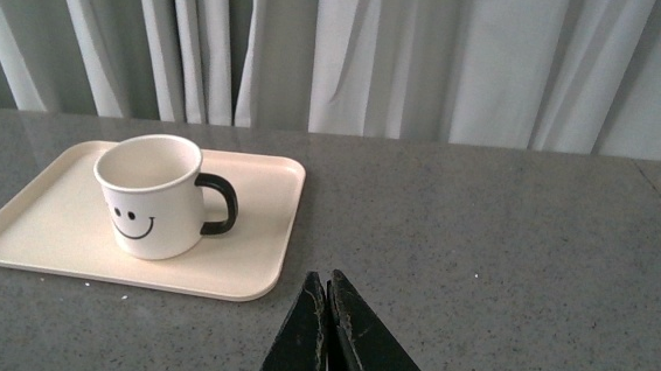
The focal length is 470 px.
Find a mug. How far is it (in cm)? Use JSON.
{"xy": [152, 197], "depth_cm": 38.6}
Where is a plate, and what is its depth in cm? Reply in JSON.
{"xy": [41, 221], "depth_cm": 48.6}
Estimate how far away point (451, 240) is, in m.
0.464
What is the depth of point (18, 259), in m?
0.437
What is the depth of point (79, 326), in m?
0.376
